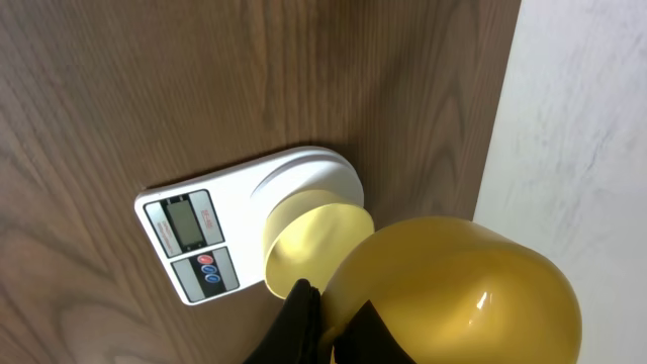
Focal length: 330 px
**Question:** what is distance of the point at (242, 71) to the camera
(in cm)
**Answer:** about 27.7 cm

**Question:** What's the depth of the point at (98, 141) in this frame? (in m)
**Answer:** about 0.252 m

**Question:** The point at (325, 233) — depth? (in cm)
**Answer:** about 35.6 cm

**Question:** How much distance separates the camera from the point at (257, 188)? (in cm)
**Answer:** about 31.5 cm

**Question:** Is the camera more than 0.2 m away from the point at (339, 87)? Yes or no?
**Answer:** yes

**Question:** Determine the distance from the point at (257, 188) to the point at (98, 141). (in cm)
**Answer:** about 13.3 cm

